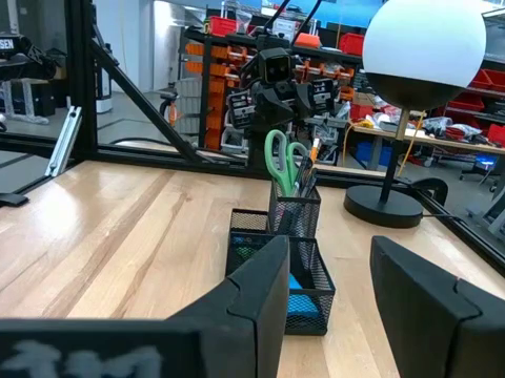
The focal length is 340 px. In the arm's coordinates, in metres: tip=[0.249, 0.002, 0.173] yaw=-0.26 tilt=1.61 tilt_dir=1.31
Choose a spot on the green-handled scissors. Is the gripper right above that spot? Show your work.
Green-handled scissors: at (284, 173)
Spot straight below the gripper: below the picture
Gap right in the picture ≈ -0.015 m
Gap up in the picture ≈ 0.335 m
Picture right, in the arm's axes = (cos(yaw), sin(yaw)) = (cos(-0.26), sin(-0.26)) = (0.966, -0.257)
Picture up, in the arm's axes = (-sin(yaw), cos(yaw)) = (0.257, 0.966)
Move = gap right · picture right + gap up · picture up = -0.015 · (0.966, -0.257) + 0.335 · (0.257, 0.966) = (0.072, 0.327) m
New position = tip + move = (0.249, 0.002) + (0.072, 0.327) = (0.321, 0.329) m
Length of the move = √(0.072² + 0.327²) = 0.335 m
Lined up (within 0.02 m)? 0.335 ≥ 0.02, so no
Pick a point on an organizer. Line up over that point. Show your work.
Organizer: at (307, 319)
Spot straight below the gripper: below the picture
Gap right in the picture ≈ 0.025 m
Gap up in the picture ≈ 0.175 m
Picture right, in the arm's axes = (cos(yaw), sin(yaw)) = (cos(-0.26), sin(-0.26)) = (0.966, -0.257)
Picture up, in the arm's axes = (-sin(yaw), cos(yaw)) = (0.257, 0.966)
Move = gap right · picture right + gap up · picture up = 0.025 · (0.966, -0.257) + 0.175 · (0.257, 0.966) = (0.069, 0.163) m
New position = tip + move = (0.249, 0.002) + (0.069, 0.163) = (0.318, 0.165) m
Length of the move = √(0.069² + 0.163²) = 0.177 m
Lined up already (within 0.02 m)? 0.177 ≥ 0.02, so no
